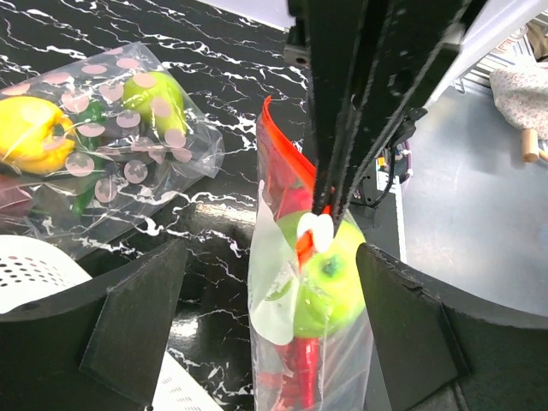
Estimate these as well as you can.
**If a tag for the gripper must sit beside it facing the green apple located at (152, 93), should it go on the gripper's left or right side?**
left

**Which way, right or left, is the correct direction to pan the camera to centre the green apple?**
left

